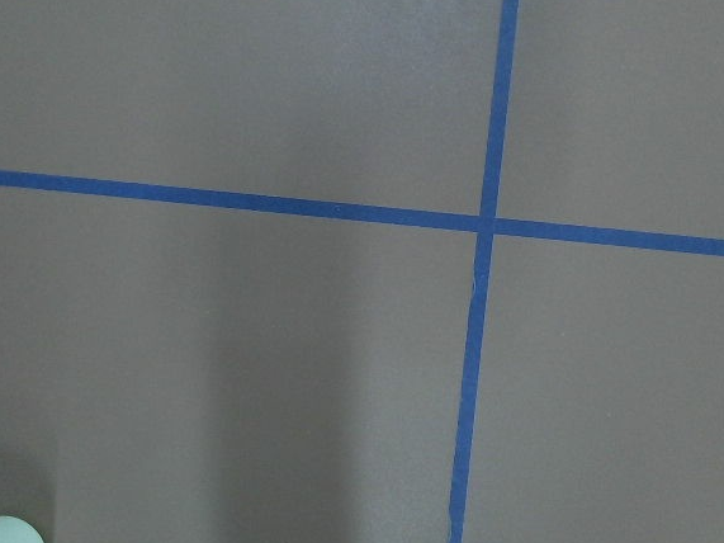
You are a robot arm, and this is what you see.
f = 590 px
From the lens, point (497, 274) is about 0.364 m away.
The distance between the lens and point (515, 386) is 0.365 m.
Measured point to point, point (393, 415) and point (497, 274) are 0.110 m apart.
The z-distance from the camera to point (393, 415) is 0.369 m.
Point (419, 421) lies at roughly 0.368 m from the camera.
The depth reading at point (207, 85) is 0.371 m.
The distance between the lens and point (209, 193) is 0.373 m.
